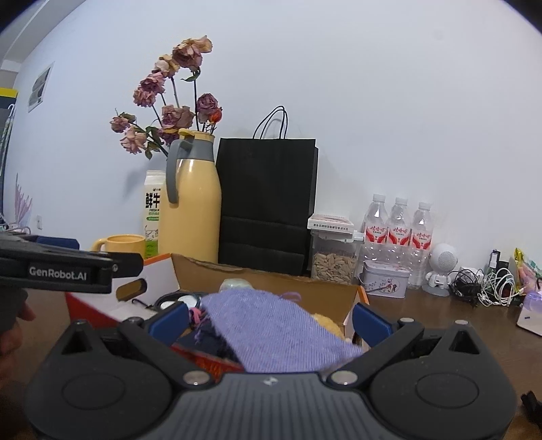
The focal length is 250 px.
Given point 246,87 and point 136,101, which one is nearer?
point 136,101

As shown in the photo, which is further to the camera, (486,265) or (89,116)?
(89,116)

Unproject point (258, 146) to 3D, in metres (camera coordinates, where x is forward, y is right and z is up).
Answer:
(0.580, -0.032, 0.239)

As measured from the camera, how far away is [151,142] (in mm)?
583

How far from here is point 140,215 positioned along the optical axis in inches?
32.41

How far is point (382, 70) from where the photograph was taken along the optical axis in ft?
1.788

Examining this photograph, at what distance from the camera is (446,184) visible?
0.556 m

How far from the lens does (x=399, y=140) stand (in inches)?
22.61

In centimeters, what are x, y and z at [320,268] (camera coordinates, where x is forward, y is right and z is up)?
(55.4, 10.9, -5.4)

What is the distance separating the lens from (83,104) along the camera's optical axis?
84.5cm

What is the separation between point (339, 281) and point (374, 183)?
0.924 feet

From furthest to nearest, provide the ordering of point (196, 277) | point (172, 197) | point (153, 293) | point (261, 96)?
point (261, 96)
point (172, 197)
point (196, 277)
point (153, 293)

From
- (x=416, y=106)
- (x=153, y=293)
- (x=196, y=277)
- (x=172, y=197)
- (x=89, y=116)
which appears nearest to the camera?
(x=153, y=293)

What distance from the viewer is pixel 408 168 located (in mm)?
582

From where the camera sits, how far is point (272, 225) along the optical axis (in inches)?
22.91

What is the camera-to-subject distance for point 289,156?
1.812ft

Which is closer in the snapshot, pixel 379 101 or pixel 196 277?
pixel 196 277

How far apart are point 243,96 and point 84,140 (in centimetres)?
82.4

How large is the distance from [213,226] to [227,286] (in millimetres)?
206

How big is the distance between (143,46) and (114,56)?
0.213m

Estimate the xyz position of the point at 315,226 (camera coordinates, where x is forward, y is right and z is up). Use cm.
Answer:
(51.2, 9.0, 3.7)

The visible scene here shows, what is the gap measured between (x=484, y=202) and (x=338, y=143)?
0.471 meters

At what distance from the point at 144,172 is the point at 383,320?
905mm
